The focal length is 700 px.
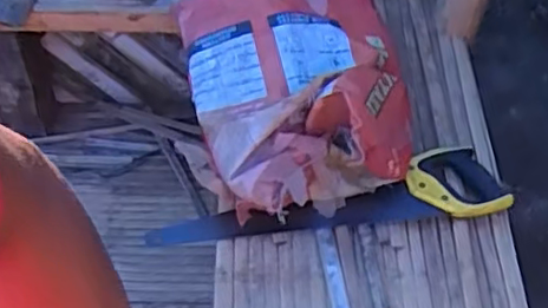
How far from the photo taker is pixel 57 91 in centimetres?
186.6

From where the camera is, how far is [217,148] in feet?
3.718

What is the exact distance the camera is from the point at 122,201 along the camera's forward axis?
174.9cm

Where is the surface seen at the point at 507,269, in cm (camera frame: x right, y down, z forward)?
(38.5, 19.3, 116.2)

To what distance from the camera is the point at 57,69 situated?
6.017ft

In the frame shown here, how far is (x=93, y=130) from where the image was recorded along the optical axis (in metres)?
1.851

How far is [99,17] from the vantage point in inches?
59.10

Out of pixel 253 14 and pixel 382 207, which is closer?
pixel 382 207

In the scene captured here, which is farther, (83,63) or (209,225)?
(83,63)

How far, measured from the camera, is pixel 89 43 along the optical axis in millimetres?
1795

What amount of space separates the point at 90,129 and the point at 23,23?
42.2cm

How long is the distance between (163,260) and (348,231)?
2.079ft

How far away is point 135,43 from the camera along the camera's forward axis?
1787 millimetres

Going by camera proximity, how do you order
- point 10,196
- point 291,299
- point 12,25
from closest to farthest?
point 10,196 < point 291,299 < point 12,25

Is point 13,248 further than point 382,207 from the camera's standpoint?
No

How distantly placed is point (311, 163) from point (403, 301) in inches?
10.32

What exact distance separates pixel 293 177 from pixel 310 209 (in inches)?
5.08

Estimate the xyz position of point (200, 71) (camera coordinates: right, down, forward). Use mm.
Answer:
(-137, -151, 1303)

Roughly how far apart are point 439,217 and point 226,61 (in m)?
0.469

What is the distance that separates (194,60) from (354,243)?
0.458m

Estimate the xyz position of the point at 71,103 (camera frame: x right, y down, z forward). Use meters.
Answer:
(-0.546, -0.135, 1.881)

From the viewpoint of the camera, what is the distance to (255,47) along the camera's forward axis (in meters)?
1.286

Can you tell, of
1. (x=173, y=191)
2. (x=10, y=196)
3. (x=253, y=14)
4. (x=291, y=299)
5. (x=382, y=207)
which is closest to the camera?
(x=10, y=196)
